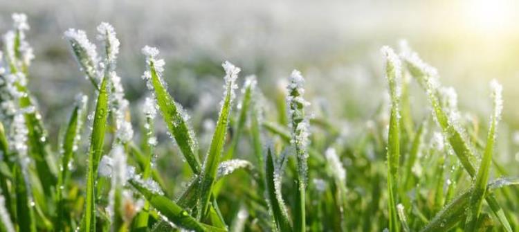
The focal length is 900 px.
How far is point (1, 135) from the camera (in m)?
0.324
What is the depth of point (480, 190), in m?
0.265
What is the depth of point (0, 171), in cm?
32.0
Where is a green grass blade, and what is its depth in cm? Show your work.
Pixel: (217, 139)
Edge pixels: (201, 215), (234, 66)
Span in pixels = √((234 - 201)² + (215 - 66)²) = 153 px
Actual span ≈ 4.6 cm
Distance from the camera = focal length · actual span / span in pixels = 900 · 4.6 / 153 = 27.1 cm
